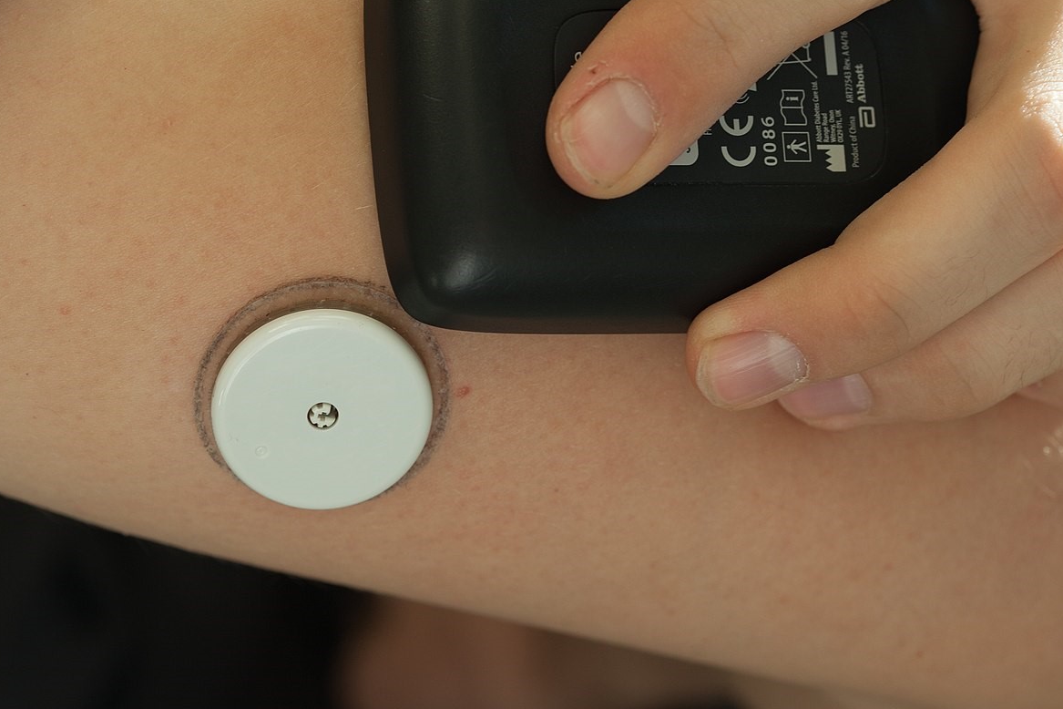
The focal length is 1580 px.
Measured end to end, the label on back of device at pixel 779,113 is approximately 52mm.
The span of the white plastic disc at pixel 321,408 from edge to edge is 34mm.
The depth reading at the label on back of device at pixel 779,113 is 245mm.
